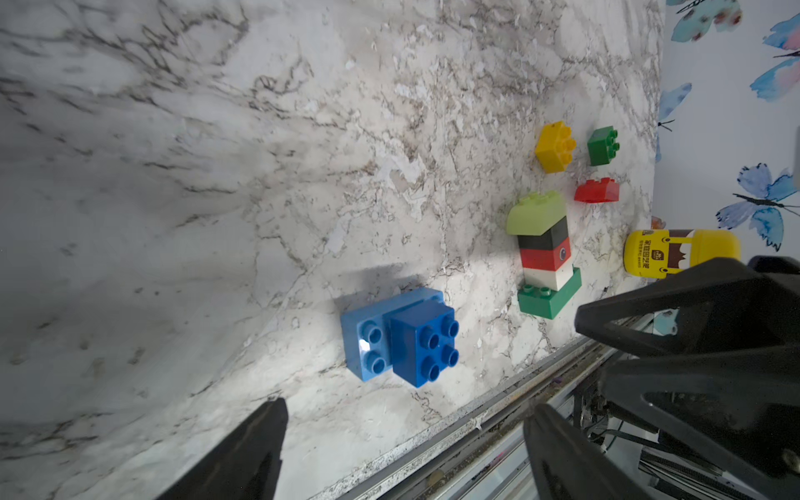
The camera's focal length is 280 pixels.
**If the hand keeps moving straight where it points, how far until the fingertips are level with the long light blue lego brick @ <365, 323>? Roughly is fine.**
Around 5 centimeters.

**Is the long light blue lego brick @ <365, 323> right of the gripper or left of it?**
Left.

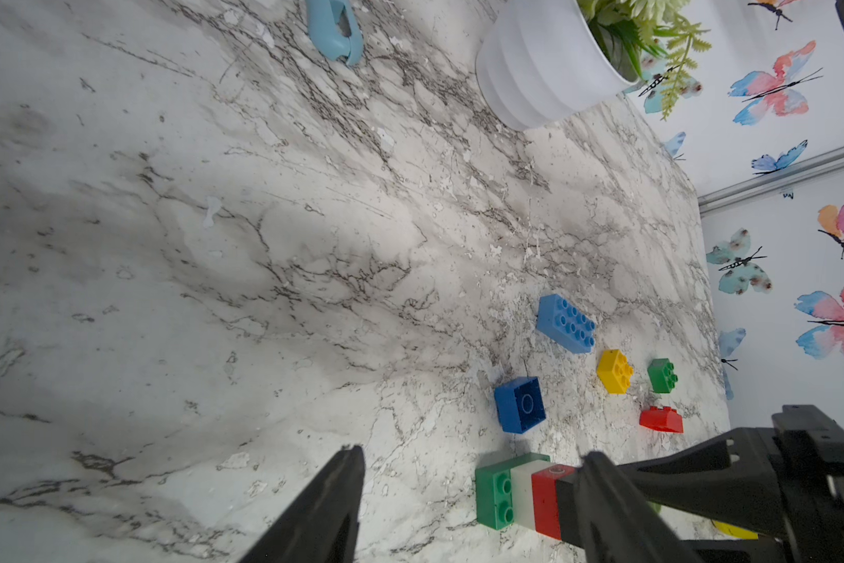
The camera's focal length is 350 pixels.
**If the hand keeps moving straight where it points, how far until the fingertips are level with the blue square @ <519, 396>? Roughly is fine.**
Around 14 centimeters.

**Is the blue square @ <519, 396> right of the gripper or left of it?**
Right.

